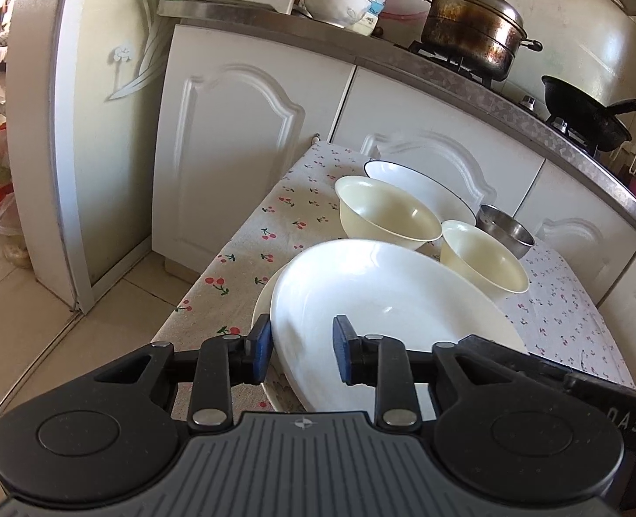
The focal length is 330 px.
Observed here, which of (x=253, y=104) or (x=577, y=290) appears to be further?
(x=253, y=104)

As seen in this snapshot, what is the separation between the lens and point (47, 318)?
1.974 ft

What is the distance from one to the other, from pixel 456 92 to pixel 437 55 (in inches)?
11.19

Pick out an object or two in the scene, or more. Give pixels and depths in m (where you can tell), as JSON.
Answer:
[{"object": "white plate", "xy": [382, 304], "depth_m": 0.199}, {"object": "black wok", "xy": [587, 111]}, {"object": "fridge", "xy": [75, 98]}, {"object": "steel pot", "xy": [473, 32], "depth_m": 0.508}]

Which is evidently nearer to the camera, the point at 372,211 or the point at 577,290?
the point at 372,211

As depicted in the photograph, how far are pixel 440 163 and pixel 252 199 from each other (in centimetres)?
37.7

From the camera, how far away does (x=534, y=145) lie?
45.8cm

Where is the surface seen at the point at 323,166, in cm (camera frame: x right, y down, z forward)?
(0.8, -12.4, 42.9)

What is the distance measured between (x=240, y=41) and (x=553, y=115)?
0.770 m

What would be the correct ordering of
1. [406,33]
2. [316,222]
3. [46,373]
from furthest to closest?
[406,33], [46,373], [316,222]

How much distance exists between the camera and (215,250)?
0.757 meters

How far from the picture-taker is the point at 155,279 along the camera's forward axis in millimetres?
845

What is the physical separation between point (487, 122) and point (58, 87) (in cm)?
72.1

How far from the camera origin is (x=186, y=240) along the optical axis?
76.5 centimetres

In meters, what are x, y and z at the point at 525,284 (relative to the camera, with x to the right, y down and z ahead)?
(0.201, 0.028, 0.268)

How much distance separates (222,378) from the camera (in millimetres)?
76

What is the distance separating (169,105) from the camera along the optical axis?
57.1cm

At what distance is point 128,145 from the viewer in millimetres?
642
